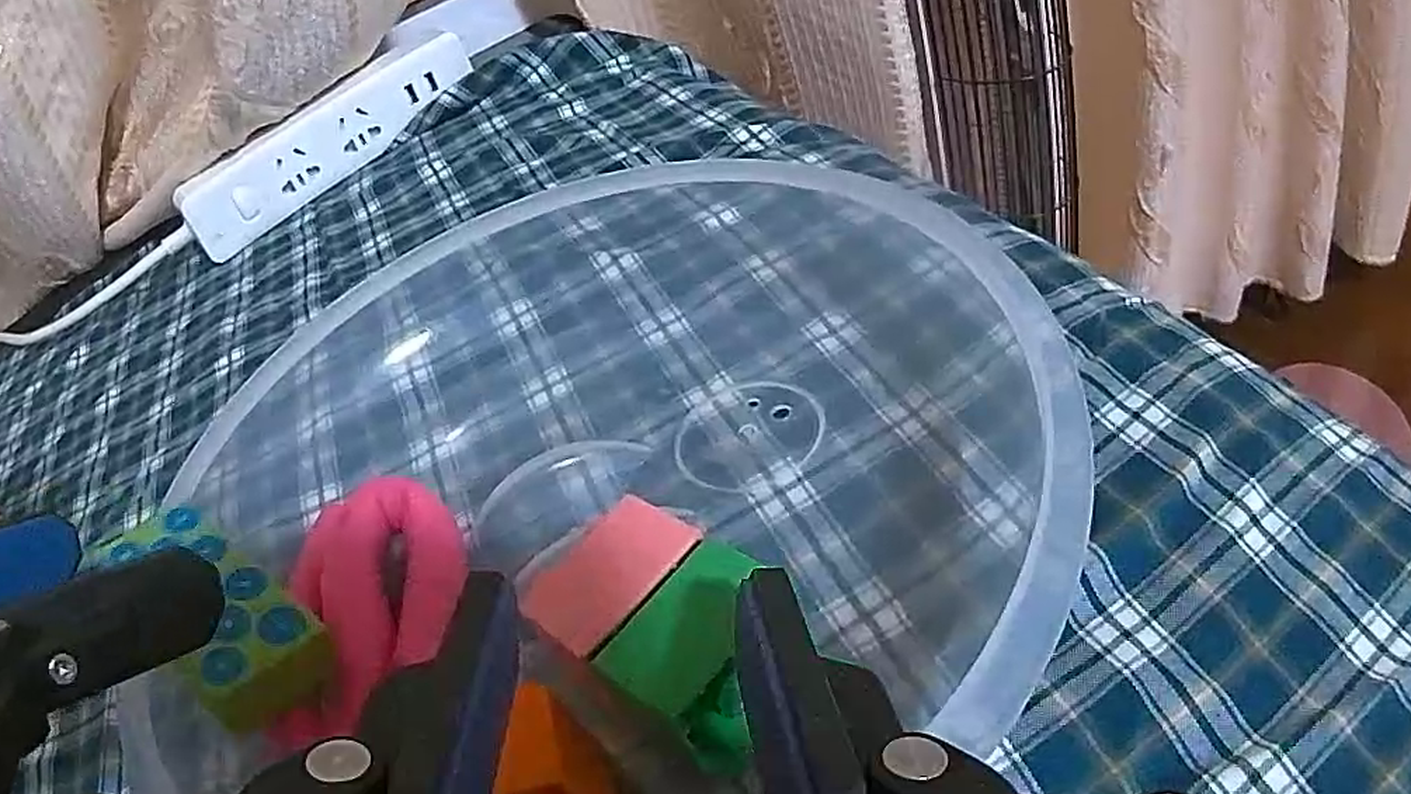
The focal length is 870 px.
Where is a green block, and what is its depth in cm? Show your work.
Location: (678, 641)
Opposite edges: (630, 694), (751, 561)
Apparent span = √((751 − 630)² + (694 − 561)²) = 180 px
True span ≈ 3.0 cm
Depth = focal length × true span ÷ apparent span = 870 × 3.0 ÷ 180 = 14.5 cm
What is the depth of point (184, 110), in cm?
46.3
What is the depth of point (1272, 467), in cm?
14.4
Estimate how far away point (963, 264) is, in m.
0.184
